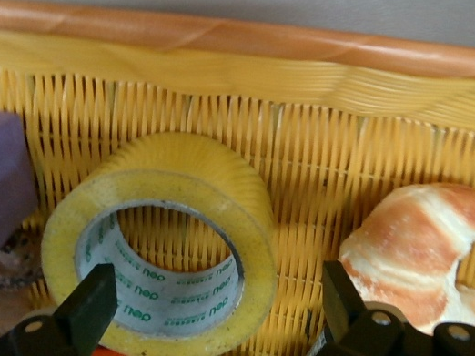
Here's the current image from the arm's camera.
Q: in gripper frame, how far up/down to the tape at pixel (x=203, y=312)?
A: Move the gripper 36 millimetres down.
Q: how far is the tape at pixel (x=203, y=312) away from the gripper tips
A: Distance is 42 millimetres.
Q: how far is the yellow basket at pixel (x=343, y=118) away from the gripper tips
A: Distance is 97 millimetres.
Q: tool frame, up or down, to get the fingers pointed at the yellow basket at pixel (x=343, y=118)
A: Move up.
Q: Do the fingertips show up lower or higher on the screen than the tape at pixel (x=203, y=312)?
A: The fingertips are higher in the picture.
